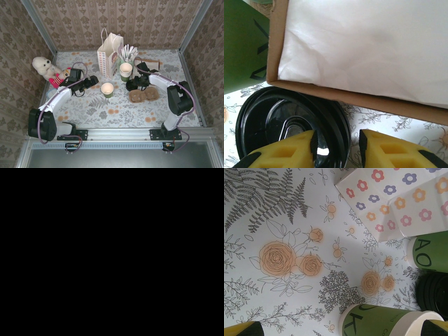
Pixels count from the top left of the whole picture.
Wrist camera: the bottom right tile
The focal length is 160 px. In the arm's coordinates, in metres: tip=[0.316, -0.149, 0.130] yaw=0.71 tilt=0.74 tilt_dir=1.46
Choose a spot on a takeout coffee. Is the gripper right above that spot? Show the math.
Takeout coffee: at (387, 335)
Going straight down, the gripper lands at: (286, 300)
Offset right in the picture ≈ 0.066 m
Offset up in the picture ≈ -0.025 m
Picture right, in the arm's axes = (cos(yaw), sin(yaw)) = (cos(0.71), sin(0.71)) = (0.758, 0.652)
Picture up, in the arm's axes = (-sin(yaw), cos(yaw)) = (-0.652, 0.758)
Move = offset right × picture right + offset up × picture up = 0.066 × (0.758, 0.652) + (-0.025) × (-0.652, 0.758) = (0.066, 0.024) m
New position = tip + move = (0.316, -0.149) + (0.066, 0.024) = (0.382, -0.125) m
Distance to move = √(0.066² + 0.024²) = 0.070 m
Lined up (within 0.02 m)? 0.070 ≥ 0.02, so no
